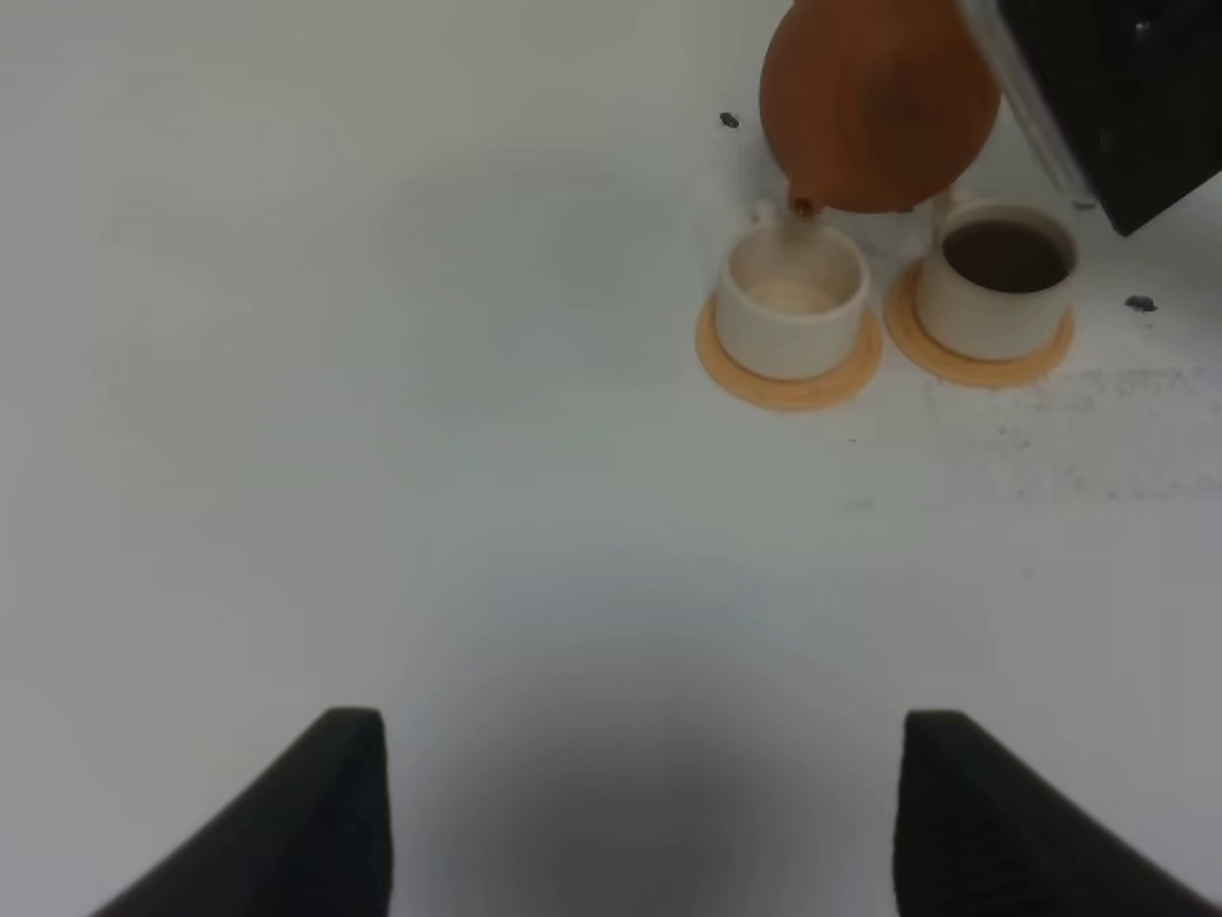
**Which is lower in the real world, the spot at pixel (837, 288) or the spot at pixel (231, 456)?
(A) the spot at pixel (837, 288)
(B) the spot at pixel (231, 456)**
B

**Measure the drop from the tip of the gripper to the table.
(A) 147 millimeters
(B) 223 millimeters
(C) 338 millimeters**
B

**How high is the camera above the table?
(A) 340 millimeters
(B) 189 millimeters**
A

